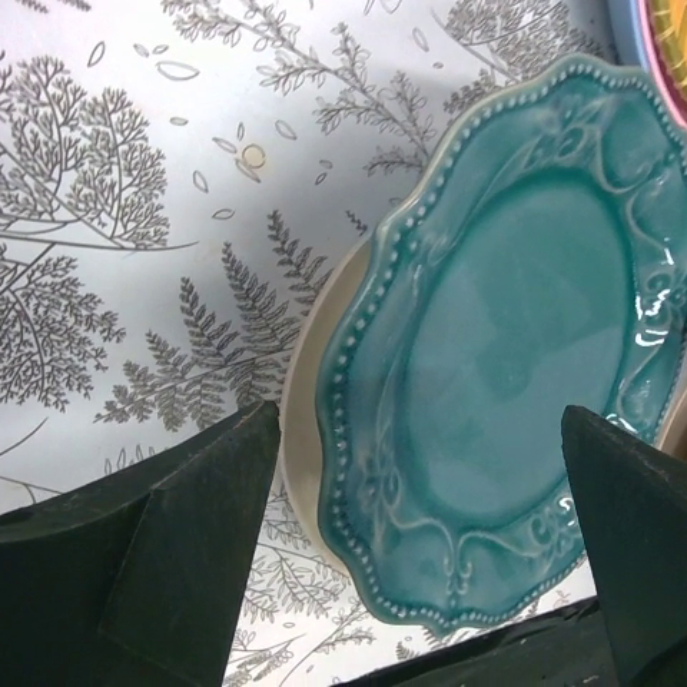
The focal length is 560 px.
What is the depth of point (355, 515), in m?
0.142
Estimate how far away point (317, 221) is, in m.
0.202
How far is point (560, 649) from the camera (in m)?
0.405
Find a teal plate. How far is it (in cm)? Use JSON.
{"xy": [528, 286], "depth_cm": 19.6}
